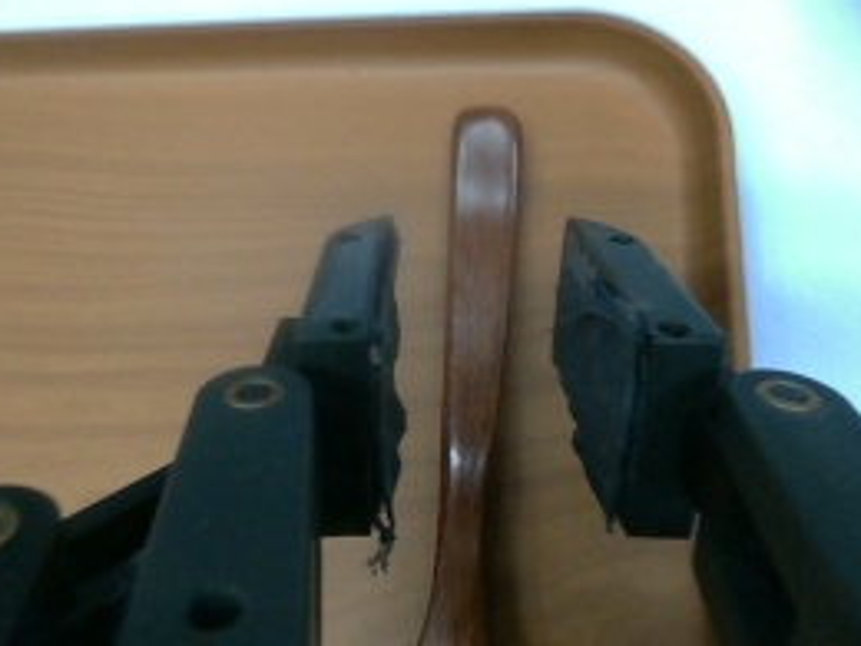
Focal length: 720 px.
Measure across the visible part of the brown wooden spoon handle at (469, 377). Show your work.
Actual size: about 1.1 cm
Opposite edges: (445, 376), (501, 380)
Size in the image = sqrt((501 - 445)^2 + (380 - 376)^2) = 56 px
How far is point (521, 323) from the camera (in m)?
0.151
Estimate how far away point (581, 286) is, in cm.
9.7
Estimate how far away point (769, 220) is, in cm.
15.3
